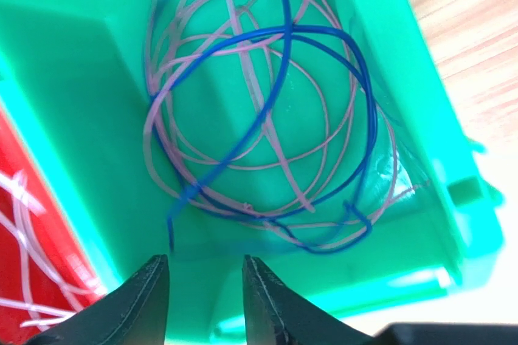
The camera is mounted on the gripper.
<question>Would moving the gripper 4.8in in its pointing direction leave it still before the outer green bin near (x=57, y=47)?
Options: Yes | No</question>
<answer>No</answer>
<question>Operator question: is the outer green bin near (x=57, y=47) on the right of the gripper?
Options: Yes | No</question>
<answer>No</answer>
